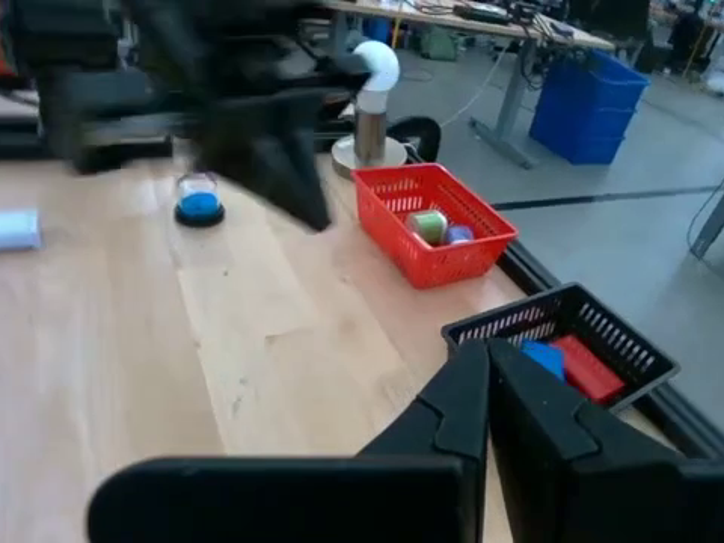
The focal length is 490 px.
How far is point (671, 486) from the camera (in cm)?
3.6
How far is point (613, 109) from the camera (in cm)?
304.2
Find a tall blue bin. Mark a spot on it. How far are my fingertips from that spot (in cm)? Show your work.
Where the fingertips would meet: pixel (483, 357), depth ≈ 10.9 cm
Tall blue bin: pixel (590, 97), depth ≈ 296.4 cm
Ahead = object depth - fingertip depth = 296.4 - 10.9 = 285.5 cm
Right of the fingertips ≈ 92.8 cm
Down from the fingertips ≈ -109.6 cm
Distance = √(ahead² + right² + down²) = √(285.5² + 92.8² + (-109.6)²) = 319.6 cm
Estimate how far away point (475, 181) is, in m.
2.680
